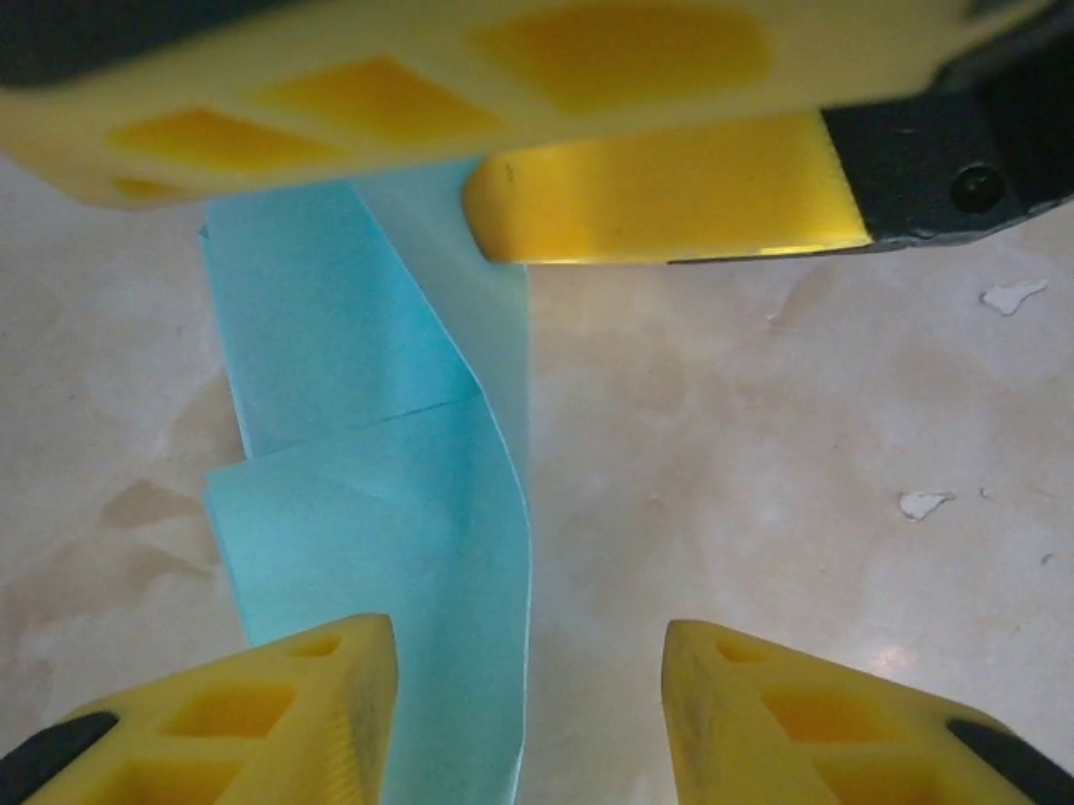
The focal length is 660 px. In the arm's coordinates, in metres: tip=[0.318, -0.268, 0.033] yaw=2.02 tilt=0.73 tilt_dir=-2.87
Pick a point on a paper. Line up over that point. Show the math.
Paper: at (371, 503)
Going straight down, the gripper lands at: (512, 637)
Offset right in the image: about -0.025 m
Offset up in the image: about 0.022 m
Image right, in the arm's axes = (cos(yaw), sin(yaw)) = (cos(2.02), sin(2.02)) = (-0.434, 0.901)
Image up, in the arm's axes = (-sin(yaw), cos(yaw)) = (-0.901, -0.434)
Move = offset right * image right + offset up * image up = -0.025 * (-0.434, 0.901) + 0.022 * (-0.901, -0.434) = (-0.009, -0.032) m
Target = tip + move = (0.318, -0.268) + (-0.009, -0.032) = (0.309, -0.300) m
Distance to move = sqrt((-0.009)^2 + (-0.032)^2) = 0.033 m
Already lined up (within 0.02 m)? 0.033 >= 0.02, so no
